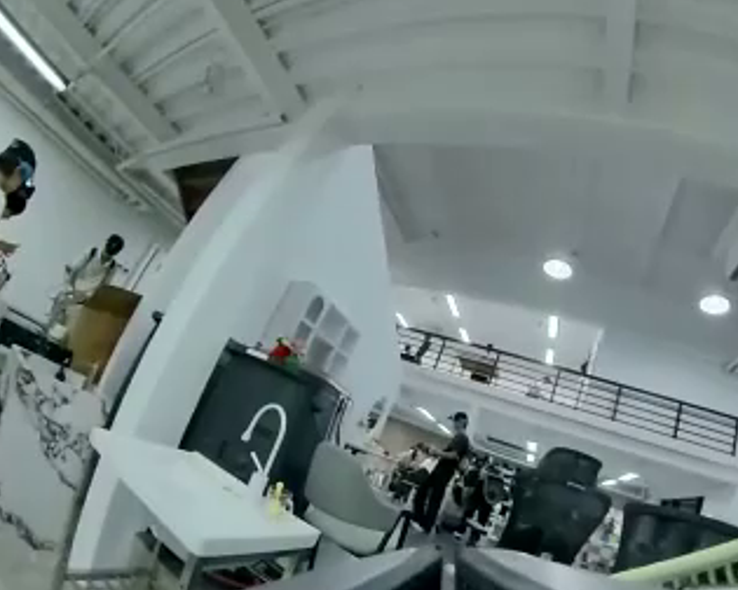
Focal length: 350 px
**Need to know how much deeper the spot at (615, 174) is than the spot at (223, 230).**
around 2.91 meters

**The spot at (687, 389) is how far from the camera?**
around 4.85 meters

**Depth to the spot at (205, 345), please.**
around 1.62 meters

